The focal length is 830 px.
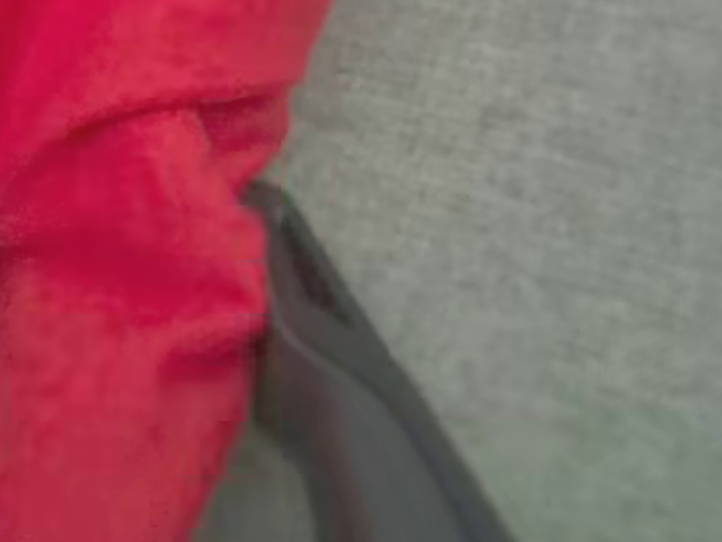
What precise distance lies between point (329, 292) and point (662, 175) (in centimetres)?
4.1

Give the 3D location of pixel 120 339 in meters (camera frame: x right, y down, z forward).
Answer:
(-0.024, 0.007, 0.081)

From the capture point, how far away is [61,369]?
0.08 meters

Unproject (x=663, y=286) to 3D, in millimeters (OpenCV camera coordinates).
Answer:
(31, 1, 99)

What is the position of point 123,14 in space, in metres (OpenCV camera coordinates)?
(-0.026, -0.029, 0.089)

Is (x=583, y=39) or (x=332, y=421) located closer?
(x=332, y=421)

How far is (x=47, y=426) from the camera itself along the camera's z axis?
77 mm

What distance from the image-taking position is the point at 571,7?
0.11 meters

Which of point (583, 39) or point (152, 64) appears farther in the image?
point (583, 39)

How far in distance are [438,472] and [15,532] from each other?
38 millimetres

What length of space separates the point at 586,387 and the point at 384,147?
33 mm

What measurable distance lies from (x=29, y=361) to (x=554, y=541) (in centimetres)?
5.2

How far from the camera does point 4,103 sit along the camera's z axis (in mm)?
94

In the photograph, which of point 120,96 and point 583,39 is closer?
point 120,96

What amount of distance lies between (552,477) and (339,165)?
0.04 meters

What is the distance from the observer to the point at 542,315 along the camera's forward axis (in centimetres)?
9.6

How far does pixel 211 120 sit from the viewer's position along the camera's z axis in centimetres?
9.3

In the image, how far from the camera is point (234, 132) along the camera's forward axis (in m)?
0.09

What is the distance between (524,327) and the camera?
9.5 cm

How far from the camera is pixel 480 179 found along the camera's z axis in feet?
0.33

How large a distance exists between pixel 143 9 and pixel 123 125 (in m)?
0.01
